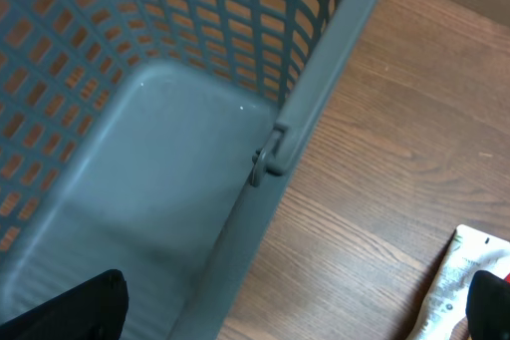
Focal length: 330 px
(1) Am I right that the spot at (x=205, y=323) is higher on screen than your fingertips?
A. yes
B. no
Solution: B
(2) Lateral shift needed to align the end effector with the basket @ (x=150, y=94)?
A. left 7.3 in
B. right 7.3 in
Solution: A
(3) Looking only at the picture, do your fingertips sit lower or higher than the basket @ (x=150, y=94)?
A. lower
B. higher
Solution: A
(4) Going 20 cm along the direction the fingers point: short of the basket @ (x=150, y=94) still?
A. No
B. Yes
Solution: B
